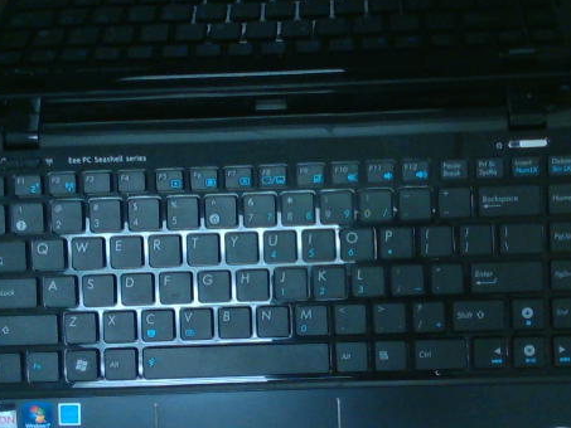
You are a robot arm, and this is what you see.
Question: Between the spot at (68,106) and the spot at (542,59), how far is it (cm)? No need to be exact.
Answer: Roughly 18 centimeters

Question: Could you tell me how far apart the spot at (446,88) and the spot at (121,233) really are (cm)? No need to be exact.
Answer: Roughly 13 centimeters

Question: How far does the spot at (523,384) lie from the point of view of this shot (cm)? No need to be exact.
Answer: Roughly 28 centimeters

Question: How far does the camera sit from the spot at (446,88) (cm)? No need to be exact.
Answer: Roughly 28 centimeters

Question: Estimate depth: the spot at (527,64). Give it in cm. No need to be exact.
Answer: Roughly 27 centimeters

